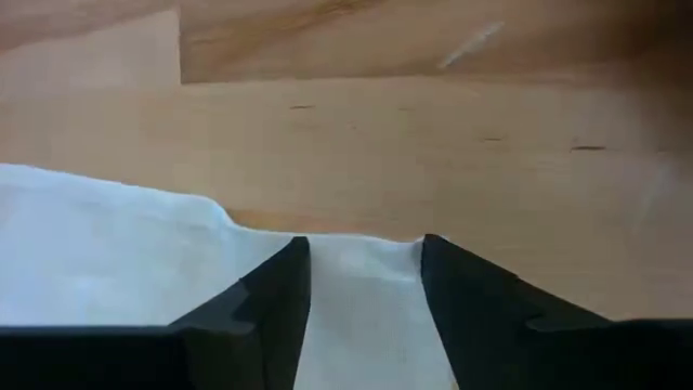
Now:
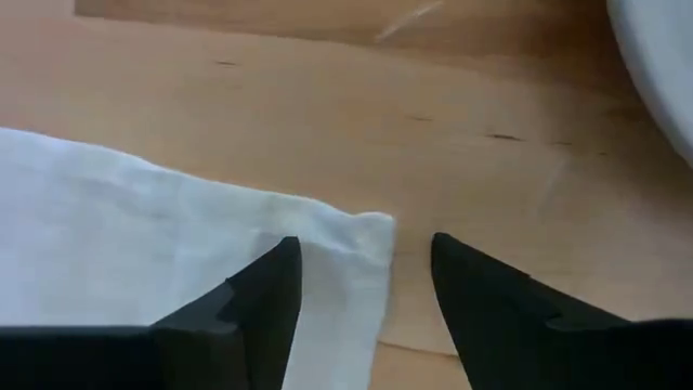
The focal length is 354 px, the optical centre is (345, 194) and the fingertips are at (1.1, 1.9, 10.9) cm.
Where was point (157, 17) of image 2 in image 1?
[244, 76]
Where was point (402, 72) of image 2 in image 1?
[468, 94]
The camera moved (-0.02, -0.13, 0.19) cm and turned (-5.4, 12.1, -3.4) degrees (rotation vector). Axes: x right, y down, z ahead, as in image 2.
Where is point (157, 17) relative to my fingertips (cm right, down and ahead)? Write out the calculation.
Match in image 1: (244, 76)
Lens distortion: small
Without the rotation = (244, 76) rotated by (5.4, -12.1, 3.4) degrees = (160, 16)
Shift in x = 160 - 157 = 3 px, too small to triangulate
Depth by eye ≈ 10.1 cm
Right of the camera = (x - centre x) * depth / focal length = (157 - 345) * 10.1 / 354 = -5.4 cm
Down from the camera = (y - centre y) * depth / focal length = (17 - 194) * 10.1 / 354 = -5.0 cm
Offset = (right, down, depth) - fingertips = (-5.4, -5.0, 10.1) - (1.1, 1.9, 10.9) = (-6.5, -6.9, -0.8) cm
Between the fingers? no
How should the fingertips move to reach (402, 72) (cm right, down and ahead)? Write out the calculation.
Match in image 1: (468, 94)
Lens distortion: small
Without the rotation = (468, 94) rotated by (5.4, -12.1, 3.4) degrees = (398, 68)
Shift in x = 398 - 402 = -4 px, too small to triangulate
Depth by eye ≈ 9.6 cm
Right of the camera = (x - centre x) * depth / focal length = (402 - 345) * 9.6 / 354 = 1.5 cm
Down from the camera = (y - centre y) * depth / focal length = (72 - 194) * 9.6 / 354 = -3.3 cm
Offset = (right, down, depth) - fingertips = (1.5, -3.3, 9.6) - (1.1, 1.9, 10.9) = (0.4, -5.2, -1.3) cm
Between the fingers? no
